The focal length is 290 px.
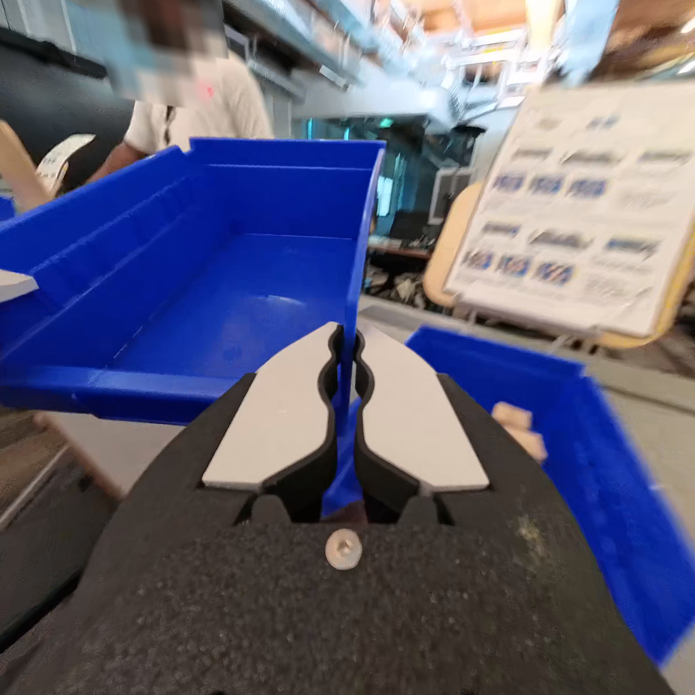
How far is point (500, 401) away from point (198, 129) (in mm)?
1354

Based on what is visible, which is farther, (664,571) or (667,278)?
(667,278)

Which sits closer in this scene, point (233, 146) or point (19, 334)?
point (19, 334)

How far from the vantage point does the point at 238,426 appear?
7.6 centimetres

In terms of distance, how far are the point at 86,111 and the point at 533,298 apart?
413.4 cm

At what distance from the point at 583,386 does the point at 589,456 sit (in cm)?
9.7

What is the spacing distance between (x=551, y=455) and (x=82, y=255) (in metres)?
0.485

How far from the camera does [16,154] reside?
71.2 centimetres

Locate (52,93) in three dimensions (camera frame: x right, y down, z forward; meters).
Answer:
(-2.560, -2.201, 2.532)

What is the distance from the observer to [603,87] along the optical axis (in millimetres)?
500

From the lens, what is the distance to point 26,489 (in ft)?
3.359

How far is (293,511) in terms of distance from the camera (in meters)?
0.072

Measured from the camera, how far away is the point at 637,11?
3.225 metres

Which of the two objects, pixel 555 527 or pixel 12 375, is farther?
pixel 12 375

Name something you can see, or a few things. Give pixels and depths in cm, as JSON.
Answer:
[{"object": "instruction board", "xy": [571, 210], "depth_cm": 46.3}]

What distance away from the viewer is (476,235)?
20.44 inches

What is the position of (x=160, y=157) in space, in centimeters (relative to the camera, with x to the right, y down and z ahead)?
(-17.5, -17.8, 27.3)

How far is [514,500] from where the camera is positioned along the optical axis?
0.198 ft
